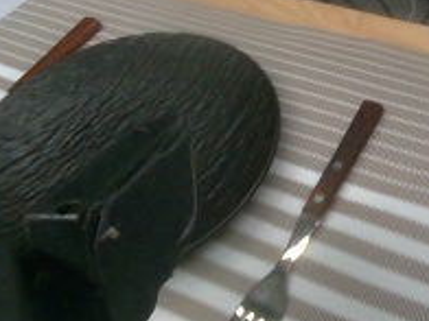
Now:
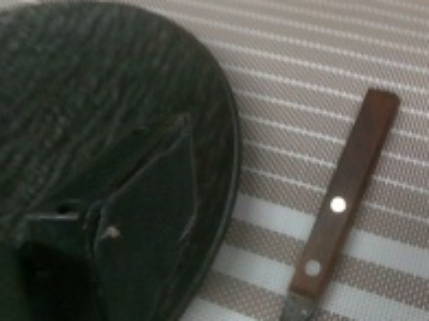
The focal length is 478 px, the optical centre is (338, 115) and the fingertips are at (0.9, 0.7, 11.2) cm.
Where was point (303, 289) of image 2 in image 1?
[311, 209]
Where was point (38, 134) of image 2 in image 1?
[145, 116]
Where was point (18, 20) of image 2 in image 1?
[137, 43]
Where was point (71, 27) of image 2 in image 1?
[172, 49]
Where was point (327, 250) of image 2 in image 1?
[328, 190]
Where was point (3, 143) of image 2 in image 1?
[122, 120]
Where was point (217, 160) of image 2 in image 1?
[265, 134]
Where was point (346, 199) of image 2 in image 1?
[344, 163]
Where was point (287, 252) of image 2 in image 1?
[302, 192]
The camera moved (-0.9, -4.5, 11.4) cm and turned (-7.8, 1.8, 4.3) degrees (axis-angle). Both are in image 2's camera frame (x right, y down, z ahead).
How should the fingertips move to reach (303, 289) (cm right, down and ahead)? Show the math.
Match in image 1: (311, 209)
Lens distortion: small
Without the rotation = (311, 209) rotated by (7.8, -1.8, -4.3) degrees = (301, 145)
Parallax in y = 145 − 289 = -144 px
Pixels from centre = 145 − 115 = 30 px
Depth = (focal length × move down − pixels from centre × move ahead) ÷ parallax = (478 × (-4.5) − 30 × 11.4) ÷ (-144) = (-2151 − 342) ÷ (-144) = -2493 ÷ (-144) = 17.3 cm
Right of the camera = (x − centre x) × depth ÷ focal length = (303 − 338) × 17.3 ÷ 478 = -1.3 cm
Down from the camera = (y − centre y) × depth ÷ focal length = (289 − 115) × 17.3 ÷ 478 = 6.3 cm
From the fingertips = (right, down, depth) − fingertips = (-1.3, 6.3, 17.3) − (0.9, 0.7, 11.2) = (-2.2, 5.6, 6.1) cm
Is that point where the fingertips would close? no
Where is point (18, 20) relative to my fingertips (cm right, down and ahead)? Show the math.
Match in image 1: (137, 43)
Lens distortion: small
Without the rotation = (137, 43) rotated by (7.8, -1.8, -4.3) degrees = (105, -10)
Parallax in x = 105 − 18 = 87 px
Pixels from centre = 105 − 338 = -233 px
Depth = (focal length × move right − pixels from centre × move ahead) ÷ parallax = (478 × (-0.9) − (-233) × 11.4) ÷ 87 = (-430.2 − (-2656.2)) ÷ 87 = 2226 ÷ 87 = 25.6 cm
Right of the camera ≈ -17.3 cm
Down from the camera ≈ -5.1 cm
From the fingertips = (right, down, depth) − fingertips = (-17.3, -5.1, 25.6) − (0.9, 0.7, 11.2) = (-18.2, -5.8, 14.4) cm
Is that point where the fingertips would close? no
